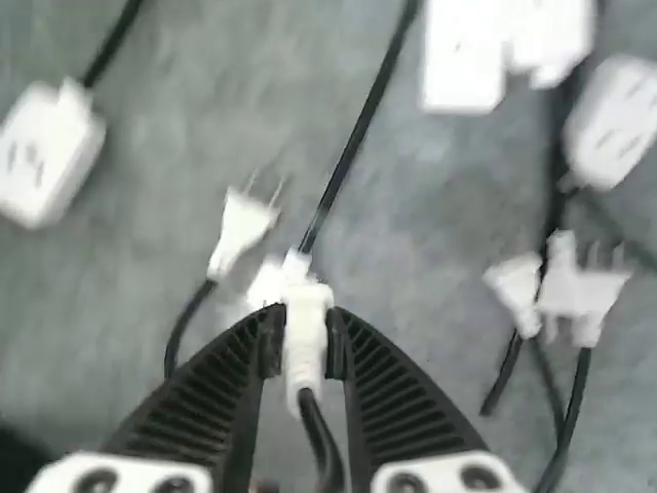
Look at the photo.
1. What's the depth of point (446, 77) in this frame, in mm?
186
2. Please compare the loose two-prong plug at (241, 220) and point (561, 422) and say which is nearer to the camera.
loose two-prong plug at (241, 220)
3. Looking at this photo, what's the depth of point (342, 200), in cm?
21
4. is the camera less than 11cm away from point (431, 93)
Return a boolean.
false
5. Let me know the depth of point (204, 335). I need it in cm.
23
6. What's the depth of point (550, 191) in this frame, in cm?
22
